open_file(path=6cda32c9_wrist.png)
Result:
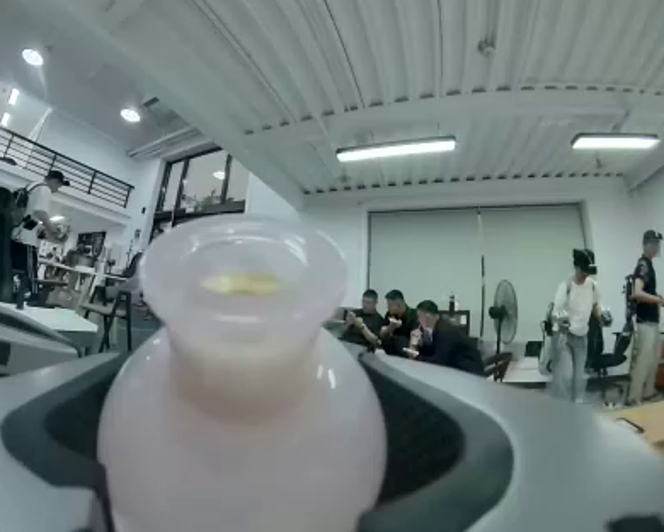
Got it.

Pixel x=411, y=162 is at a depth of 3.28 meters.
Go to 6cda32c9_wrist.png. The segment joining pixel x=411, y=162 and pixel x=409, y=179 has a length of 0.50 meters.
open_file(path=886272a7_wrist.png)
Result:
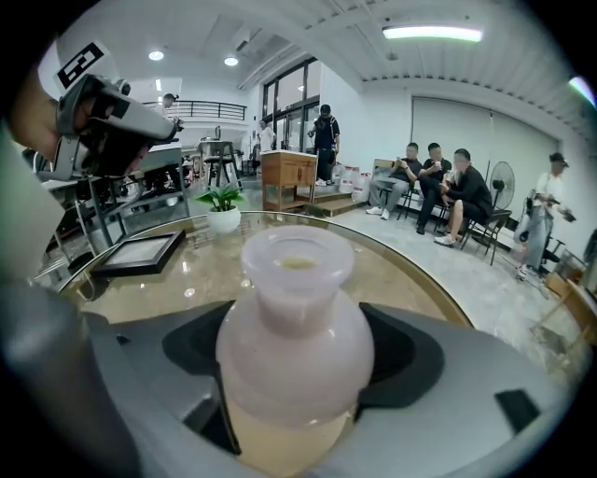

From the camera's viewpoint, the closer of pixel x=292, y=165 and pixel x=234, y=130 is pixel x=292, y=165.
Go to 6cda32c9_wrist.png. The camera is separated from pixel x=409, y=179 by 3.77 meters.
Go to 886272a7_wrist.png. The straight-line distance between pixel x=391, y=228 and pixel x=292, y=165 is 1.40 meters.
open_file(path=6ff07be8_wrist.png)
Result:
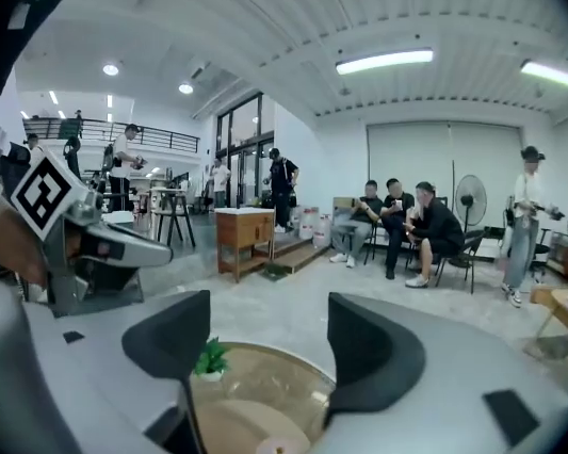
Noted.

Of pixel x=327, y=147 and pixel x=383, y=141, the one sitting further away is pixel x=327, y=147.
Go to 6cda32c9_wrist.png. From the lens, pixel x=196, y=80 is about 1.70 meters away.
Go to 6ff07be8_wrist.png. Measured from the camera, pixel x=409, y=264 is 2.06 meters away.
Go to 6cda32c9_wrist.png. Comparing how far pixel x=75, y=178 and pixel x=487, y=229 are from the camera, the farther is pixel x=75, y=178.
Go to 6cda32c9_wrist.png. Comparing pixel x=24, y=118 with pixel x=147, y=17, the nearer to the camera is pixel x=147, y=17.
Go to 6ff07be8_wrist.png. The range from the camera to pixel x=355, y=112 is 2.75 meters.
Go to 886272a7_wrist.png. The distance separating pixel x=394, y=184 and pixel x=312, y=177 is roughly 1.19 meters.
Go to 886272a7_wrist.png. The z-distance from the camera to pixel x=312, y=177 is 1.69 meters.
